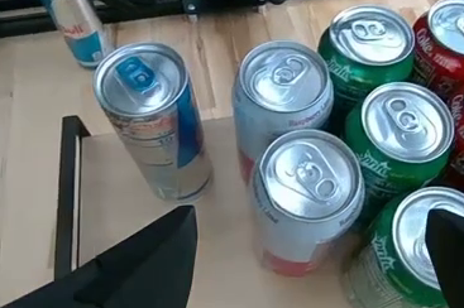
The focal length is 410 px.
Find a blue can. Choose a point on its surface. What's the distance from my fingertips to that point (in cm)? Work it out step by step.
Where the fingertips would meet: at (323, 222), depth ≈ 10.9 cm
Blue can: at (152, 115), depth ≈ 23.1 cm
Ahead = object depth - fingertip depth = 23.1 - 10.9 = 12.2 cm
Right of the fingertips ≈ -8.5 cm
Down from the fingertips ≈ -3.9 cm
Distance = √(ahead² + right² + down²) = √(12.2² + (-8.5)² + (-3.9)²) = 15.4 cm
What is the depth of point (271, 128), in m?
0.249
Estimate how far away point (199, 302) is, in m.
0.299
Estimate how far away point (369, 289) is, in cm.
24.0
